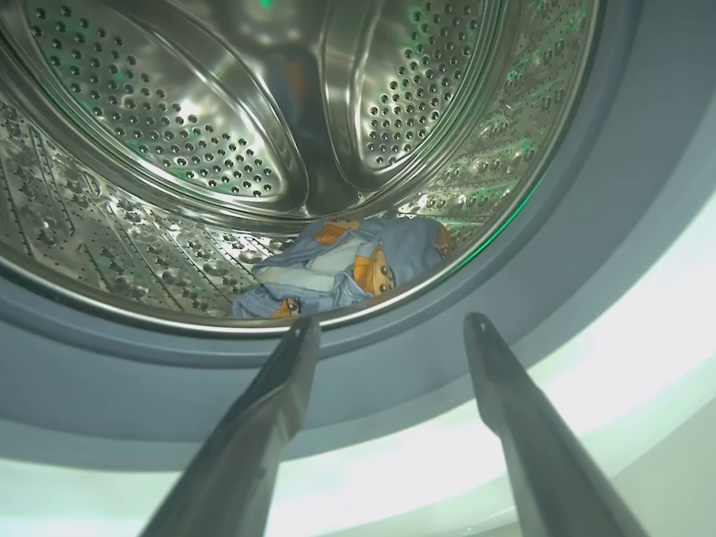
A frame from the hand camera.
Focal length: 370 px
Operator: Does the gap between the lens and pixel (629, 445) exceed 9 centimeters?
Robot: yep
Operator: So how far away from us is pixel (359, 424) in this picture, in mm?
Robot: 173 millimeters
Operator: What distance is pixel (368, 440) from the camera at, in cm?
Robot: 16.7 centimeters
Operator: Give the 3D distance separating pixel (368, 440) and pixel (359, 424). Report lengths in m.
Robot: 0.009 meters
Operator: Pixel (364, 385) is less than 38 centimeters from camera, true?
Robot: yep
